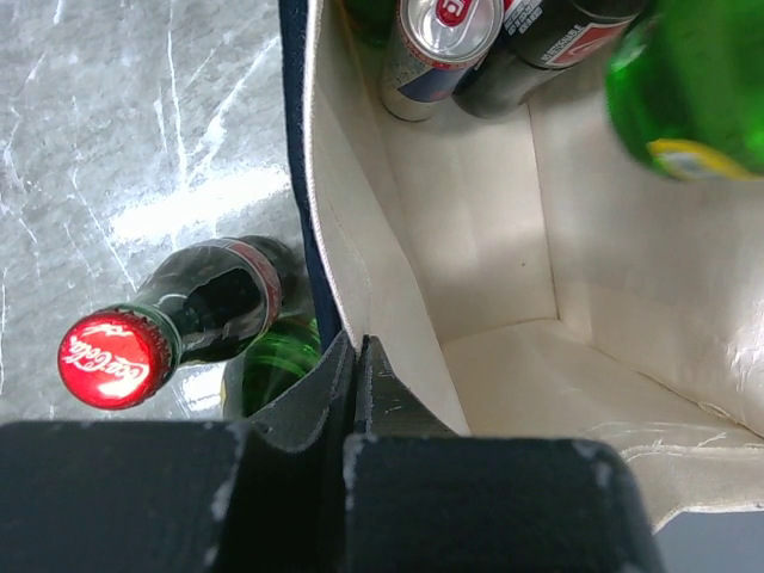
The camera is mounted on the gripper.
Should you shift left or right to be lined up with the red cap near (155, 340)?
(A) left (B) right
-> (A)
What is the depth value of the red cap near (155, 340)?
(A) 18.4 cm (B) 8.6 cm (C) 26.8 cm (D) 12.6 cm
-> (D)
